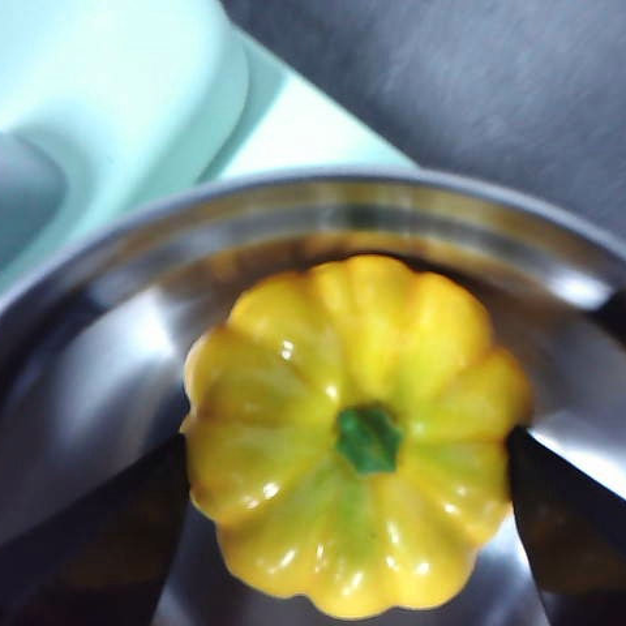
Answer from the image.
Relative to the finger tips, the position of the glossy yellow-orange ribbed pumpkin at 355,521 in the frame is lower.
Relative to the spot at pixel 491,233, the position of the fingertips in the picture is lower.
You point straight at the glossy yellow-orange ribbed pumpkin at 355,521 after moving 0cm right and 1cm down.
